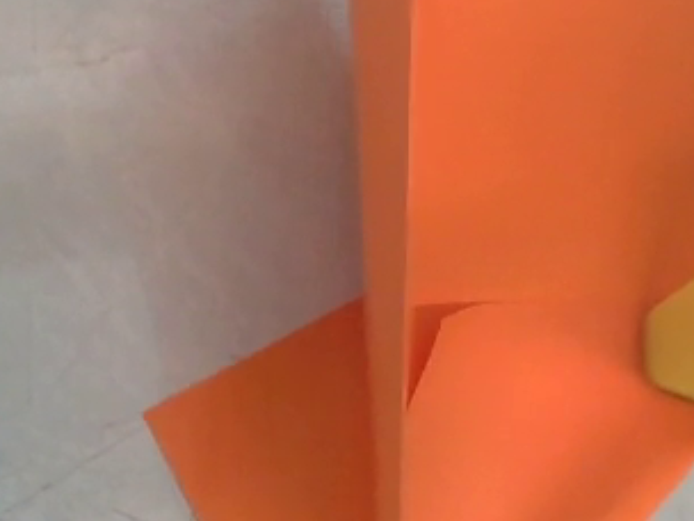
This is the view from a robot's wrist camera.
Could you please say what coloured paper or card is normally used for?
Crafts, folding and drawing.
Does the spot at pixel [546, 161] fall at a range of less than 90 mm from the camera?
no
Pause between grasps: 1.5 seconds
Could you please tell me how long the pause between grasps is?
1.5 seconds
Now find how far the point at [590, 403] is from the spot at pixel [546, 161].
49 mm
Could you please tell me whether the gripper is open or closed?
I'm afraid that can't be told from this photo, as too little of any gripper is clearly in view.
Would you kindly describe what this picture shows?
It shows a folded orange sheet, which looks like paper or card, on a pale grey surface with faint marks, with part of a yellow object at the right edge.
80 mm: is the point at [375, 156] farther than that from the camera?
yes
I want to know how far the point at [270, 115] is from the camera.
231 mm
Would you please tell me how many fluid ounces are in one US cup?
8 US fluid ounces
